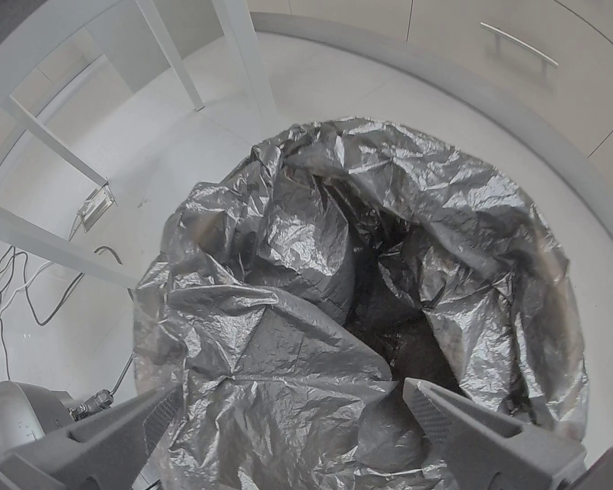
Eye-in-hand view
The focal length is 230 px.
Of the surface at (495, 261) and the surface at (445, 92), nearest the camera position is the surface at (495, 261).
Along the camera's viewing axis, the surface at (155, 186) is 19in out.
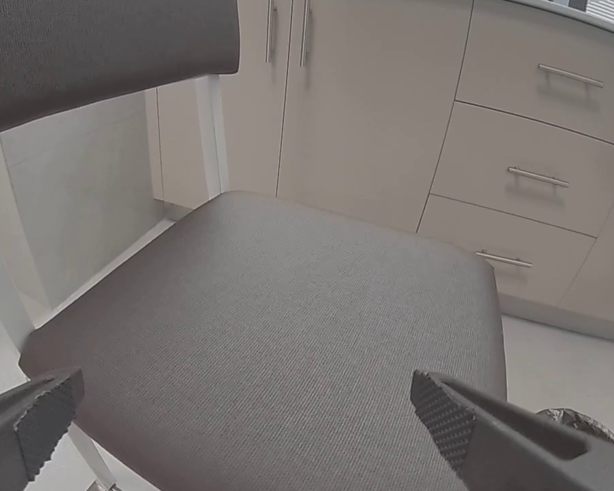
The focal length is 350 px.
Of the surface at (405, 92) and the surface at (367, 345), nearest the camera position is the surface at (367, 345).
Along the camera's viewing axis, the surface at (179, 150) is 36in out.
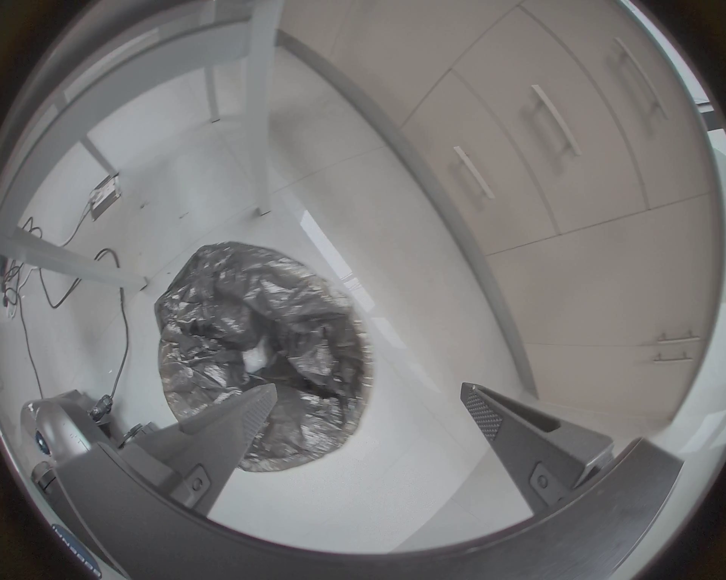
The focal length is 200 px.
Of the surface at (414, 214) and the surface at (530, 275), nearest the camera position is the surface at (530, 275).
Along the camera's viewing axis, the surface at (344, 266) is 19in out.
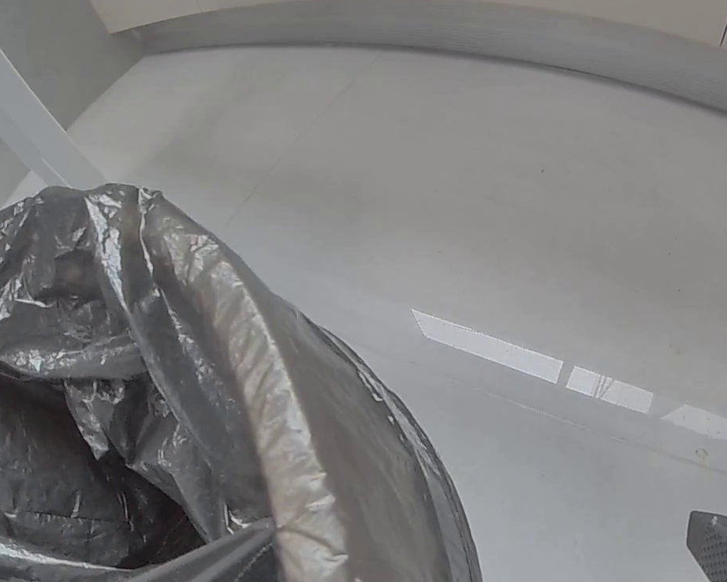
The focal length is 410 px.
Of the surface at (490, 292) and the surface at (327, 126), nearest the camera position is the surface at (490, 292).
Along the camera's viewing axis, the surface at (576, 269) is 13in out.
